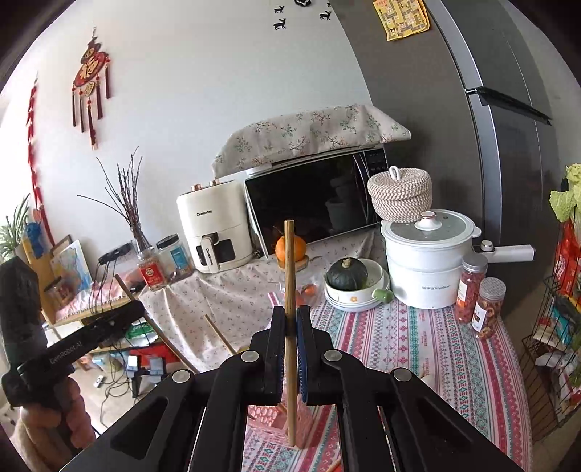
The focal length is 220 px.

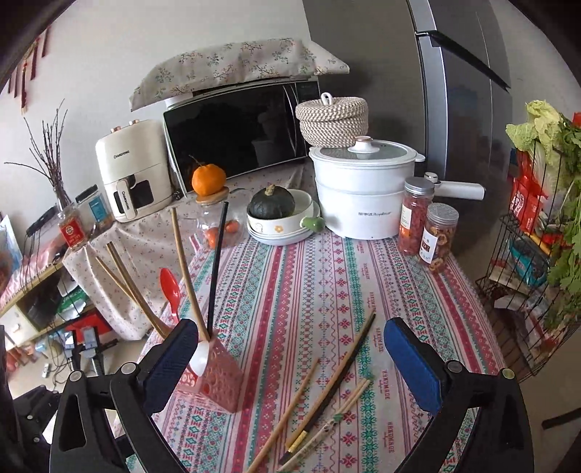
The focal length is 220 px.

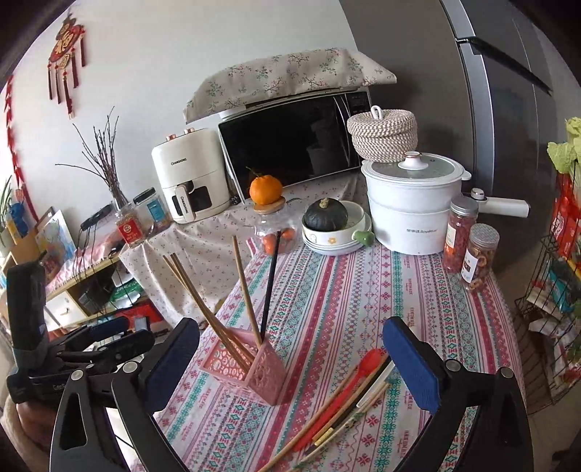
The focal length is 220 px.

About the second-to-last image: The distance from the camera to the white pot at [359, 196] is 38.4 centimetres.
